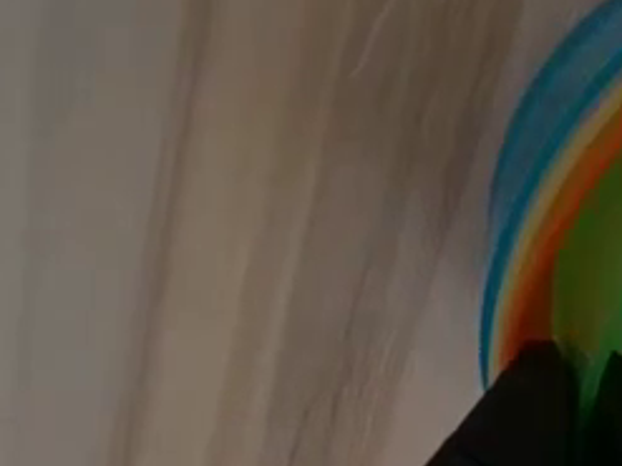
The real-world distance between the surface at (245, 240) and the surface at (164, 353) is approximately 2.7 cm.
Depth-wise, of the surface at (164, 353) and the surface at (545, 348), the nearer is the surface at (545, 348).
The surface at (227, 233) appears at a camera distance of 15.0 cm.
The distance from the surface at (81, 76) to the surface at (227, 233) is 3.4 cm.
